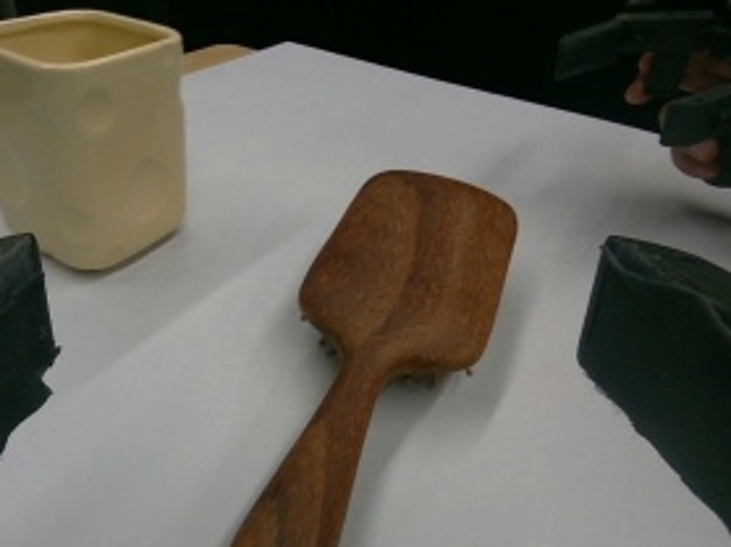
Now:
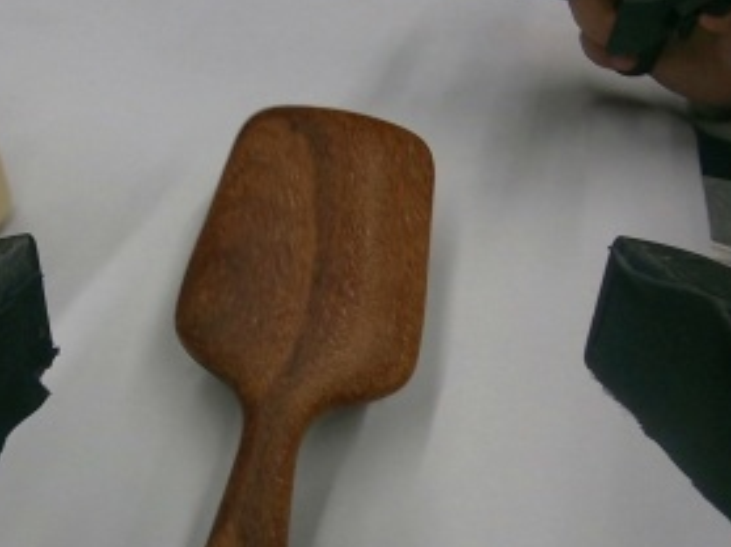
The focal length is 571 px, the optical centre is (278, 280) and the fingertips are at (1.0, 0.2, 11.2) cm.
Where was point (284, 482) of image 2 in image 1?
[366, 404]
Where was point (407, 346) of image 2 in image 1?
[476, 336]
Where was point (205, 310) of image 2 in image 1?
[323, 287]
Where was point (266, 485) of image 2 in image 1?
[353, 402]
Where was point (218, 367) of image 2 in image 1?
[328, 324]
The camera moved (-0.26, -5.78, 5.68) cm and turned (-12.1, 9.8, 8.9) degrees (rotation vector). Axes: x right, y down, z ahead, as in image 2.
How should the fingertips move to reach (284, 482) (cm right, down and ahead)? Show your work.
Match in image 1: (366, 404)
Lens distortion: small
With the camera's turn undone = (366, 404) rotated by (12.1, -9.8, -8.9) degrees = (275, 274)
Disparity in y = 274 - 482 = -208 px
Pixels from centre = 274 - 280 = -6 px
Depth = (focal length * move down - pixels from centre * move ahead) / disparity = (571 * (-5.78) - (-6) * 5.68) / (-208) = (-3300.38 - (-34.08)) / (-208) = -3266.3 / (-208) = 15.7 cm
Right of the camera = (x - centre x) * depth / focal length = (284 - 278) * 15.7 / 571 = 0.2 cm
Down from the camera = (y - centre y) * depth / focal length = (482 - 280) * 15.7 / 571 = 5.6 cm
Offset = (right, down, depth) - fingertips = (0.2, 5.6, 15.7) - (1.0, 0.2, 11.2) = (-0.8, 5.4, 4.5) cm
Would the fingertips close on that exact spot? no
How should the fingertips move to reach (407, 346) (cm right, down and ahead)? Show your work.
Match in image 1: (476, 336)
Lens distortion: small
With the camera's turn undone = (476, 336) rotated by (12.1, -9.8, -8.9) degrees = (369, 192)
Disparity in y = 192 - 346 = -154 px
Pixels from centre = 192 - 280 = -88 px
Depth = (focal length * move down - pixels from centre * move ahead) / disparity = (571 * (-5.78) - (-88) * 5.68) / (-154) = (-3300.38 - (-499.84)) / (-154) = -2800.54 / (-154) = 18.2 cm
Right of the camera = (x - centre x) * depth / focal length = (407 - 278) * 18.2 / 571 = 4.1 cm
Down from the camera = (y - centre y) * depth / focal length = (346 - 280) * 18.2 / 571 = 2.1 cm
Offset = (right, down, depth) - fingertips = (4.1, 2.1, 18.2) - (1.0, 0.2, 11.2) = (3.1, 1.9, 7.0) cm
Would the fingertips close on that exact spot? no
